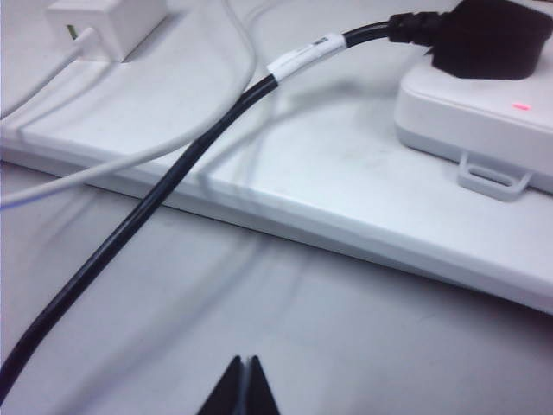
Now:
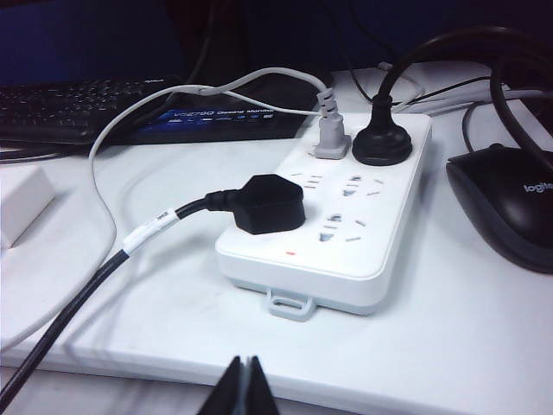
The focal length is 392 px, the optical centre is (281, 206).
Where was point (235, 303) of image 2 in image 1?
[407, 165]
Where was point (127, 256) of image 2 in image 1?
[276, 84]
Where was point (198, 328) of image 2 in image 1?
[362, 185]
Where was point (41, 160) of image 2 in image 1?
out of view
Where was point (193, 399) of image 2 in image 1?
[322, 265]
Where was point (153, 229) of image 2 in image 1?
[311, 55]
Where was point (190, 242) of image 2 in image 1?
[338, 88]
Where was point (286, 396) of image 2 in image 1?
[476, 285]
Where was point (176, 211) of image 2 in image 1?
[345, 34]
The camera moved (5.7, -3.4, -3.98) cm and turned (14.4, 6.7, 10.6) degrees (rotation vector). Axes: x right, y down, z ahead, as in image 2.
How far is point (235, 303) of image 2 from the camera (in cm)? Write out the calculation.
Same point in image 1: (407, 165)
Lens distortion: small
Corrected for the turn = (407, 165) rotated by (-14.4, -6.7, -10.6) degrees = (358, 246)
Disparity in x = 358 - 235 = 123 px
Pixels from centre = 358 - 281 = 77 px
Depth = (focal length * move right - pixels from centre * move ahead) / disparity = (392 * 5.7 - 77 * (-3.98)) / 123 = (2234.4 - (-306.46)) / 123 = 2540.86 / 123 = 20.7 cm
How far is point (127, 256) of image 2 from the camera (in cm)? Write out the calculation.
Same point in image 1: (276, 84)
Lens distortion: small
Corrected for the turn = (276, 84) rotated by (-14.4, -6.7, -10.6) degrees = (218, 192)
Disparity in x = 218 - 127 = 91 px
Pixels from centre = 218 - 281 = -63 px
Depth = (focal length * move right - pixels from centre * move ahead) / disparity = (392 * 5.7 - (-63) * (-3.98)) / 91 = (2234.4 - 250.74) / 91 = 1983.66 / 91 = 21.8 cm
